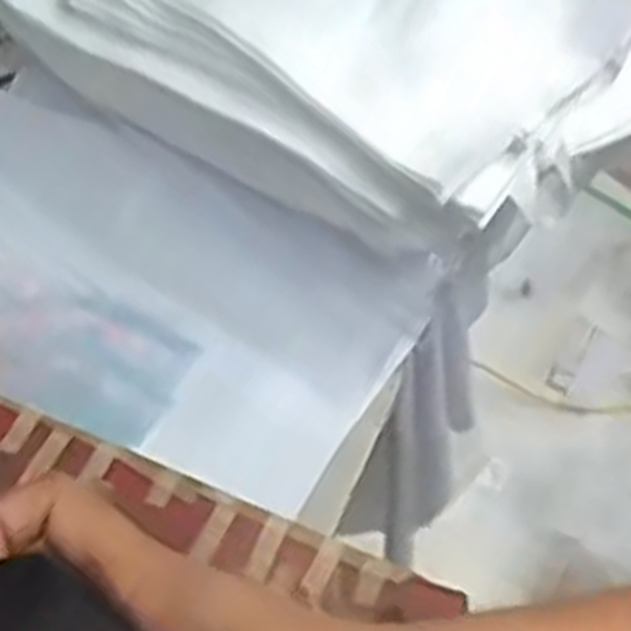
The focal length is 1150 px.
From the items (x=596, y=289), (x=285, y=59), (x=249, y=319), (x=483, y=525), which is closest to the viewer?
(x=285, y=59)

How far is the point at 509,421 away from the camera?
1.620 meters

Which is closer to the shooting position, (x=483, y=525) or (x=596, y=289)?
(x=483, y=525)

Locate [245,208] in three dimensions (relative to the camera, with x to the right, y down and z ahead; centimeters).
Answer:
(-5.5, -8.4, 89.5)

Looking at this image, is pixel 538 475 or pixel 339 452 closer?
pixel 339 452

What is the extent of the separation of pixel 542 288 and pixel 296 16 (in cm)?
114.2

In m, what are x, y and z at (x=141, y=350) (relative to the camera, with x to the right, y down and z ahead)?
(-0.129, 0.026, 0.860)

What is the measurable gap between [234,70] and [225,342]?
7.99 inches

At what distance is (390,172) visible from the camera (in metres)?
0.763

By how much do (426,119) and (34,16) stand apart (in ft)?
1.085

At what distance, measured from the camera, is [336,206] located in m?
0.827

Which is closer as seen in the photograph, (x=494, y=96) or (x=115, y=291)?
(x=494, y=96)

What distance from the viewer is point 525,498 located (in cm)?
160.5

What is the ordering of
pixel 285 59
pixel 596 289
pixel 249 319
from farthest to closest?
pixel 596 289 > pixel 249 319 > pixel 285 59

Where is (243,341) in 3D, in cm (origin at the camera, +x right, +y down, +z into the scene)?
(-5.4, 1.9, 87.2)

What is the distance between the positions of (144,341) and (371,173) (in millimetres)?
219

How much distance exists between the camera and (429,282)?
32.26 inches

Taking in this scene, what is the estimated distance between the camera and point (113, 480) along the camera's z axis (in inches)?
24.52

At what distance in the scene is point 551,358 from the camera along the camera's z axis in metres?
1.759

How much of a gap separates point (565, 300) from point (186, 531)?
1.369 m

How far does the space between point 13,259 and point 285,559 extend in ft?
1.379

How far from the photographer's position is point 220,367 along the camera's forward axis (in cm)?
86.1

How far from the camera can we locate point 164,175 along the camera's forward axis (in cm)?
92.9
